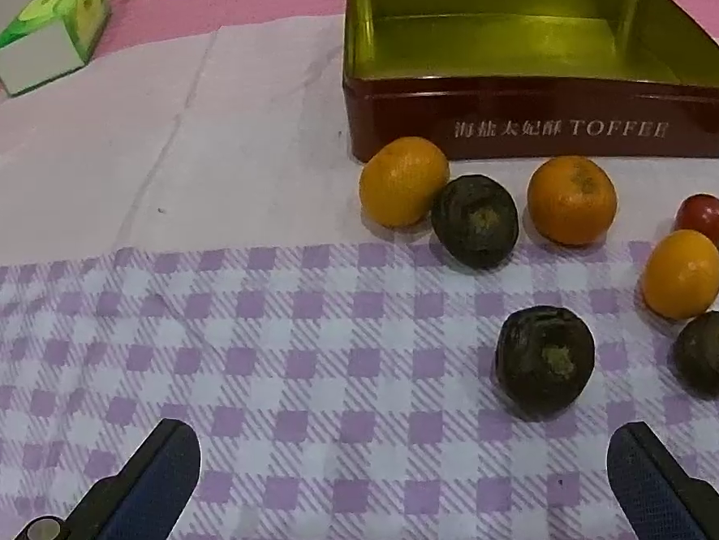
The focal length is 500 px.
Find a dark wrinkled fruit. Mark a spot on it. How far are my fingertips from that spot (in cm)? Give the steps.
Where the fingertips would meet: pixel (400, 407), depth ≈ 13.1 cm
Dark wrinkled fruit: pixel (546, 343), depth ≈ 16.7 cm
Ahead = object depth - fingertip depth = 16.7 - 13.1 = 3.6 cm
Right of the fingertips ≈ 5.1 cm
Down from the fingertips ≈ -1.2 cm
Total distance = √(ahead² + right² + down²) = √(3.6² + 5.1² + (-1.2)²) = 6.4 cm
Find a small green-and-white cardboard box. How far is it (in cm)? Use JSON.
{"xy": [50, 39], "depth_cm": 33.2}
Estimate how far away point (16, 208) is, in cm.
26.0
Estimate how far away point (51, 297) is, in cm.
21.6
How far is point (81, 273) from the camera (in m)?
0.225
